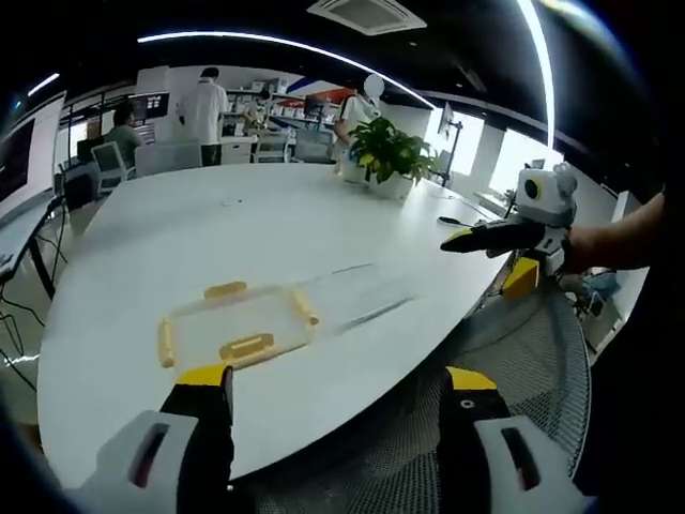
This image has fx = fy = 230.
Q: distance between the white oval table at pixel x=268, y=229 and point x=493, y=181? (in m)
Answer: 5.75 metres.
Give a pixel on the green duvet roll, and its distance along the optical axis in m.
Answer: Not in this picture.
